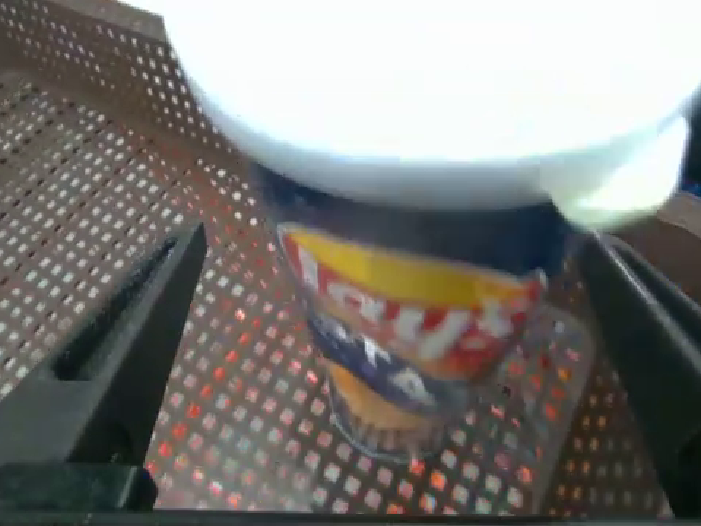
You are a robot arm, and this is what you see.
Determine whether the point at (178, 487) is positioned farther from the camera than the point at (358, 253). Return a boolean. true
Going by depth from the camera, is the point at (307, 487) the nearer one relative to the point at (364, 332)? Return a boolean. false
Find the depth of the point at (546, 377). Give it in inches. 9.1
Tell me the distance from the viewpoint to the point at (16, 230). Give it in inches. 11.6
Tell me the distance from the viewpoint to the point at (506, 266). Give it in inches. 2.4
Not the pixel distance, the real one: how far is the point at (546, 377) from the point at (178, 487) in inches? 7.1
